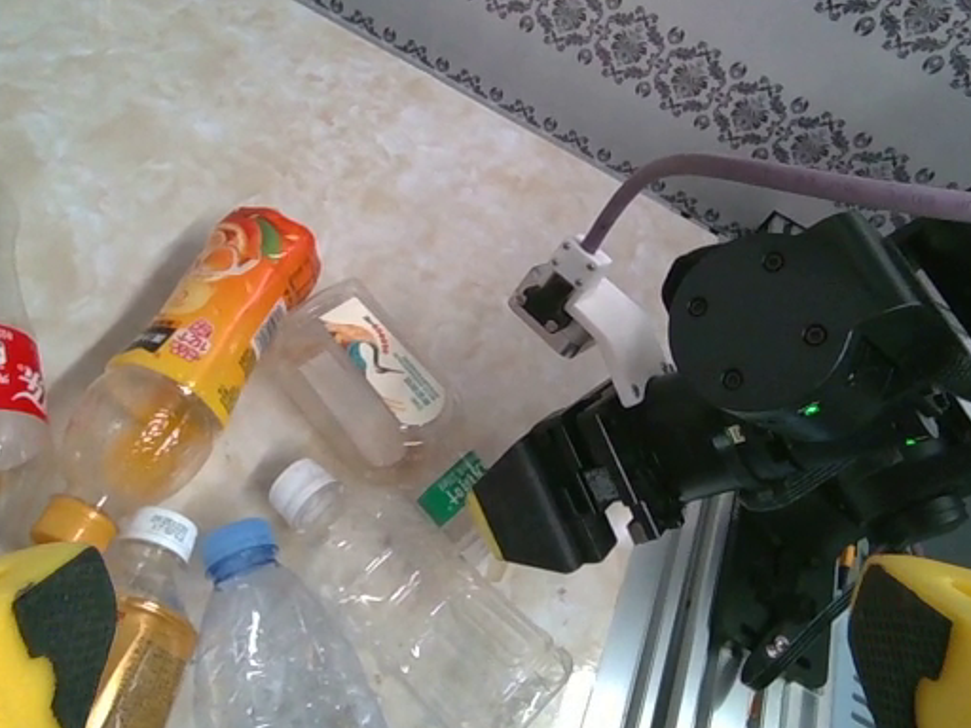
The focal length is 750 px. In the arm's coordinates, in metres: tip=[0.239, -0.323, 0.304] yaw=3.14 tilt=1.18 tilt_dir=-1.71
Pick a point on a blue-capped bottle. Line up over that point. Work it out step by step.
Blue-capped bottle: at (283, 692)
Going straight down, the gripper lands: below the picture
Offset right in the picture ~ 0.002 m
Offset up in the picture ~ 0.045 m
Picture right, in the arm's axes = (cos(yaw), sin(yaw)) = (cos(3.14), sin(3.14)) = (-1.000, 0.002)
Picture up, in the arm's axes = (-sin(yaw), cos(yaw)) = (-0.002, -1.000)
Move = offset right * picture right + offset up * picture up = 0.002 * (-1.000, 0.002) + 0.045 * (-0.002, -1.000) = (-0.002, -0.045) m
Goal = tip + move = (0.239, -0.323) + (-0.002, -0.045) = (0.237, -0.368) m
Length of the move = sqrt((-0.002)**2 + (-0.045)**2) = 0.045 m
Lined up to begin with (within 0.02 m)? 0.045 >= 0.02, so no
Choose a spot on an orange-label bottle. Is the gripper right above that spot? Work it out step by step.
Orange-label bottle: at (253, 272)
Going straight down, the gripper lands: below the picture
Offset right in the picture ~ -0.051 m
Offset up in the picture ~ 0.236 m
Picture right, in the arm's axes = (cos(yaw), sin(yaw)) = (cos(3.14), sin(3.14)) = (-1.000, 0.002)
Picture up, in the arm's axes = (-sin(yaw), cos(yaw)) = (-0.002, -1.000)
Move = offset right * picture right + offset up * picture up = -0.051 * (-1.000, 0.002) + 0.236 * (-0.002, -1.000) = (0.051, -0.236) m
Goal = tip + move = (0.239, -0.323) + (0.051, -0.236) = (0.290, -0.559) m
Length of the move = sqrt(0.051**2 + (-0.236)**2) = 0.241 m
Lined up (within 0.02 m)? 0.241 >= 0.02, so no
